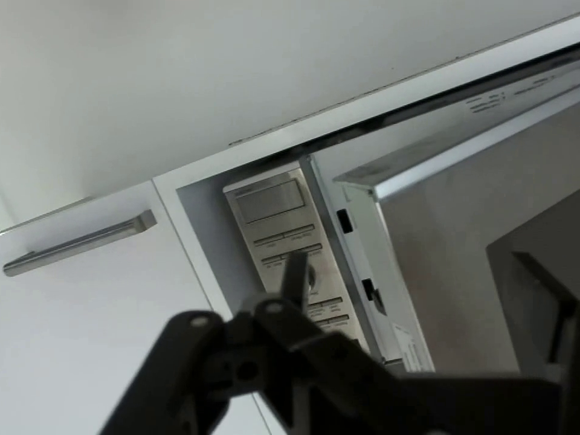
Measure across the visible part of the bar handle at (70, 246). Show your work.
Actual span ~ 17.4 cm
Opposite edges: (3, 271), (154, 217)
Span in pixels = sqrt((154 - 3)**2 + (271 - 217)**2) = 160 px
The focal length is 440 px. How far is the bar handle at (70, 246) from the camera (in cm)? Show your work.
Distance = focal length * actual span / span in pixels = 440 * 17.4 / 160 = 47.8 cm
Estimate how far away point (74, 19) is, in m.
0.789
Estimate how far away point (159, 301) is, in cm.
49.5
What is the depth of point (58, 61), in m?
0.820
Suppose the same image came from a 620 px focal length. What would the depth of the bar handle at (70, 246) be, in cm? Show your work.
Distance = focal length * actual span / span in pixels = 620 * 17.4 / 160 = 67.4 cm
